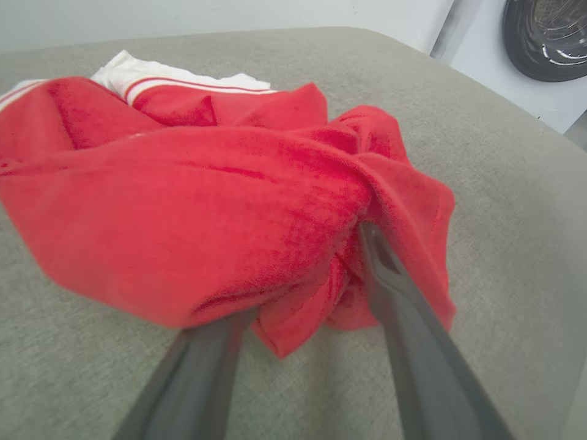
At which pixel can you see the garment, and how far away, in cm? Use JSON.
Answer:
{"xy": [181, 201], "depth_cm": 8.9}

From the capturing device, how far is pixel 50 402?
112mm

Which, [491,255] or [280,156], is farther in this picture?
[491,255]

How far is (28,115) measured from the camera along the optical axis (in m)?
0.144

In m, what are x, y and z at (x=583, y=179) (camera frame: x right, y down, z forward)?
(0.323, -0.044, 0.294)

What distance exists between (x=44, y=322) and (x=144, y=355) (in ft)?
0.136

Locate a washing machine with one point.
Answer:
[573, 36]

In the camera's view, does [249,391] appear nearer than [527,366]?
Yes

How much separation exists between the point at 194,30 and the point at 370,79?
356mm

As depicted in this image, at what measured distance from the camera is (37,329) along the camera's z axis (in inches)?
4.90

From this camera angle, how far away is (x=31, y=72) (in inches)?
9.42

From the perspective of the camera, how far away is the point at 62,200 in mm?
107

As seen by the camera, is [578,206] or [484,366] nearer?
[484,366]

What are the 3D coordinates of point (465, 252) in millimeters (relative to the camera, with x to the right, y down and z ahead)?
(117, 22, 195)

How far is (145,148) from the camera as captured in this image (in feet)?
0.329

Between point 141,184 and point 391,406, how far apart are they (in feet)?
0.444

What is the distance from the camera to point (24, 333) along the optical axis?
0.123 m

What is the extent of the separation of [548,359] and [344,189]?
0.173 m

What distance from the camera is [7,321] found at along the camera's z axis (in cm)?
12.5
